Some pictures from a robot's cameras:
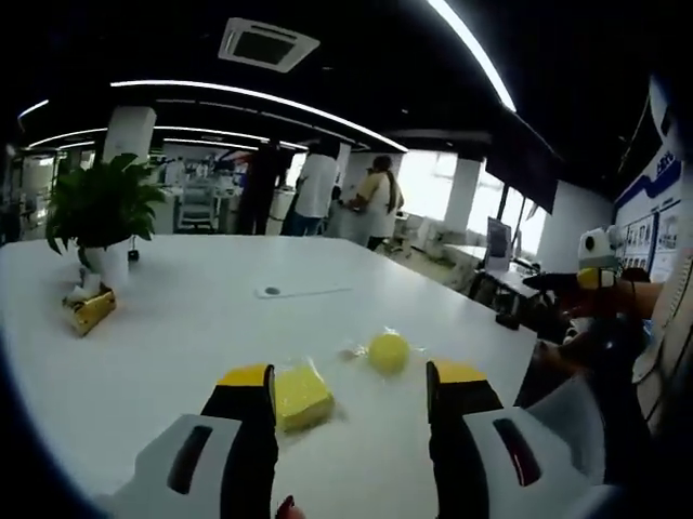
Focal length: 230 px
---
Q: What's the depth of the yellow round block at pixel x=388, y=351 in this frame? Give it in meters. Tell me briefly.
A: 0.39 meters, roughly.
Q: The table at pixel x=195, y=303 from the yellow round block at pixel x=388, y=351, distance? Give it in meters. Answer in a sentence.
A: I get 0.44 meters.
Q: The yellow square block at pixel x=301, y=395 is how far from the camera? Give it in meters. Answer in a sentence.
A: Its depth is about 0.25 meters.
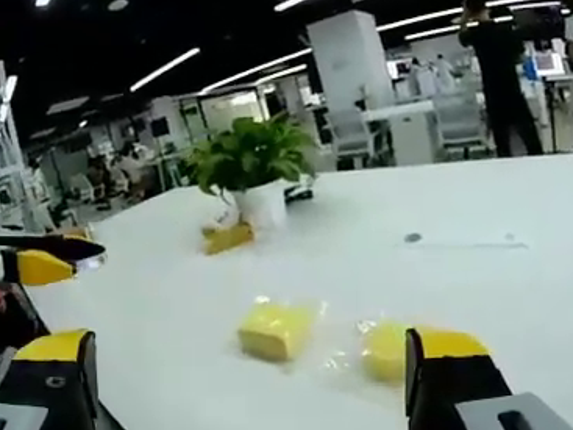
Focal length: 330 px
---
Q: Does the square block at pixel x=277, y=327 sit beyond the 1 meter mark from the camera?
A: nope
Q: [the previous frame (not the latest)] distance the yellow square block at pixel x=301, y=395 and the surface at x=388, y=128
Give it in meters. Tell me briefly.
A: About 5.67 meters apart.
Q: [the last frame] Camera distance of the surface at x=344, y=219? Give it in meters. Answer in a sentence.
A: Its depth is about 0.88 meters.
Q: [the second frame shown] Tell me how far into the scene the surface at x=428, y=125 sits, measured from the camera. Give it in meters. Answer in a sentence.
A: The camera is 3.04 meters from the surface at x=428, y=125.
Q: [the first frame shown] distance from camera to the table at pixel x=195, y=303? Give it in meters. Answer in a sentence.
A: The depth is 0.44 meters.
